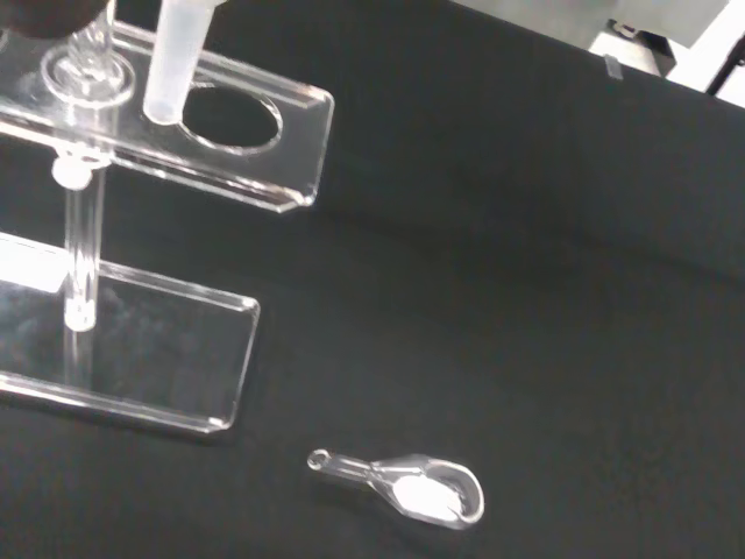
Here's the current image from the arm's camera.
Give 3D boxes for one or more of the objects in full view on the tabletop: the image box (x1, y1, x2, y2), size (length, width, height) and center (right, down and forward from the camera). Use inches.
- clear glass scoop: [307, 450, 484, 530]; [4.2, 1.2, 0.9]; [0.6, 4.7, 16.5] in

